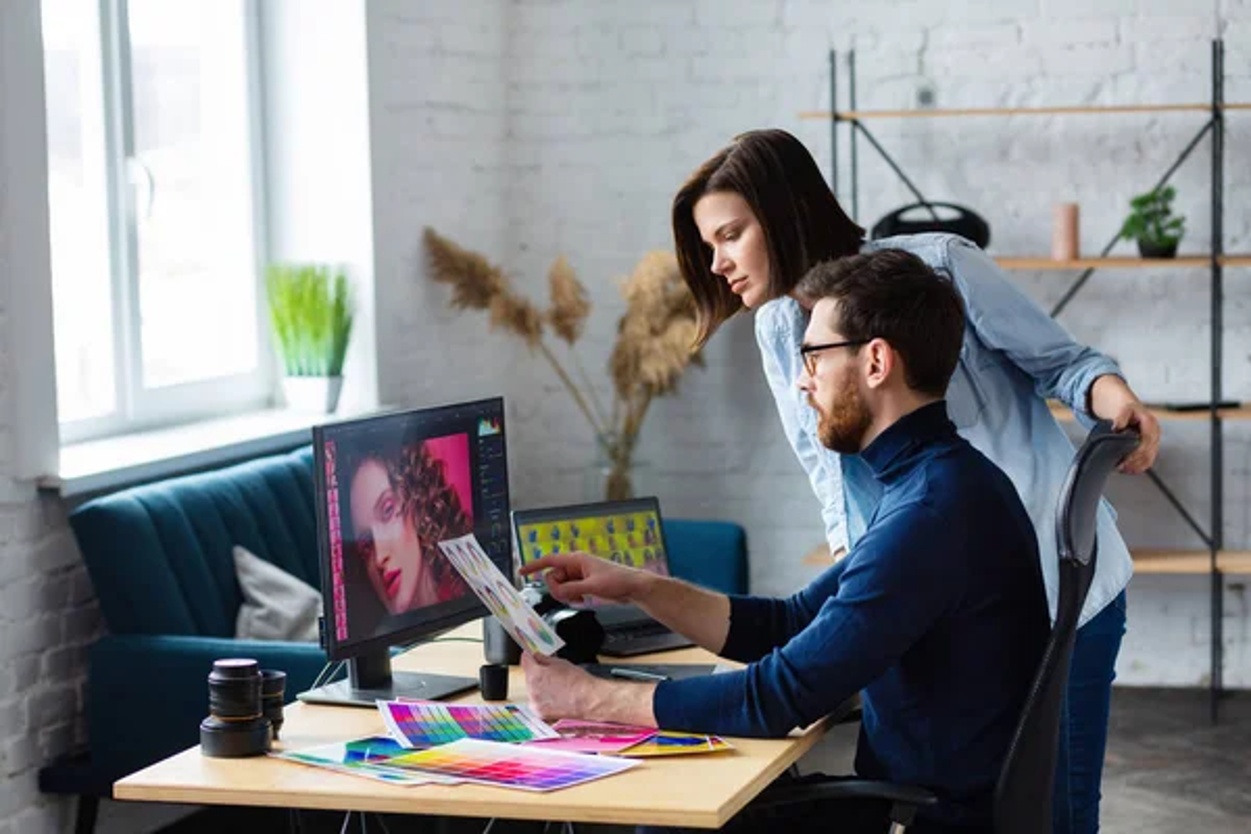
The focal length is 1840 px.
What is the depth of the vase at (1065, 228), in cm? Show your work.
Edges: (1066, 202), (1065, 262)
True span ~ 16.8 cm
Apparent span = sqrt((1066 - 1065)**2 + (262 - 202)**2) = 60 px
Distance = focal length * true span / apparent span = 1840 * 16.8 / 60 = 515.2 cm
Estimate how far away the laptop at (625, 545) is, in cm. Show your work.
Edges: (590, 502), (615, 656)
True span ~ 26.4 cm
Apparent span = sqrt((615 - 590)**2 + (656 - 502)**2) = 156 px
Distance = focal length * true span / apparent span = 1840 * 26.4 / 156 = 311.4 cm
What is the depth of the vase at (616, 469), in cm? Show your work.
Edges: (621, 437), (620, 500)
True span ~ 18.6 cm
Apparent span = sqrt((621 - 620)**2 + (500 - 437)**2) = 63 px
Distance = focal length * true span / apparent span = 1840 * 18.6 / 63 = 543.2 cm
